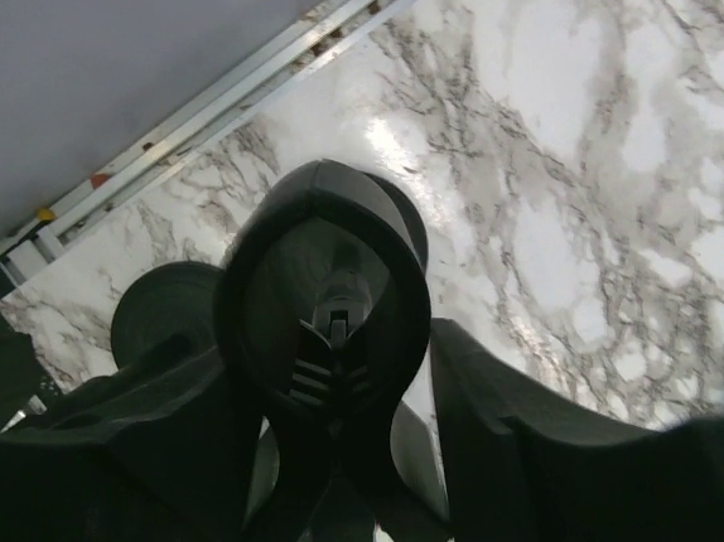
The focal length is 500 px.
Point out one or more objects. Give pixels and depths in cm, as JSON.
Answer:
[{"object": "empty black clip", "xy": [327, 290], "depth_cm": 13.5}]

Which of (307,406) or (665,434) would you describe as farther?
(307,406)

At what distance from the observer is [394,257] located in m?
0.103

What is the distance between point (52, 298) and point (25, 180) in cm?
8.7

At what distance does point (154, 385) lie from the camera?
91mm

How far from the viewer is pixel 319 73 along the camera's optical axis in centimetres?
32.9

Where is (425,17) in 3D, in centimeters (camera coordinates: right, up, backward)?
(4.2, 16.7, -32.0)

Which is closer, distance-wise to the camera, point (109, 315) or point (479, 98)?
point (479, 98)

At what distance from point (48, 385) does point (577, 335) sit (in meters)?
0.388

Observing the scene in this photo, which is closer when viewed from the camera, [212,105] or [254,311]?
[254,311]

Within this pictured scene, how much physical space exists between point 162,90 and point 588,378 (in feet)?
1.155

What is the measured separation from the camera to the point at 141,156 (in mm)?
354

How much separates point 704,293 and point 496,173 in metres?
0.168

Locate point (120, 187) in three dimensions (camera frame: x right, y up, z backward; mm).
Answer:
(-173, 60, -356)

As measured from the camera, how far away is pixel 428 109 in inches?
12.92

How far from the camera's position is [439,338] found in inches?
4.85

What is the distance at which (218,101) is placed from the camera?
0.343 meters

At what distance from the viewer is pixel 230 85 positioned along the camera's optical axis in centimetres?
34.2
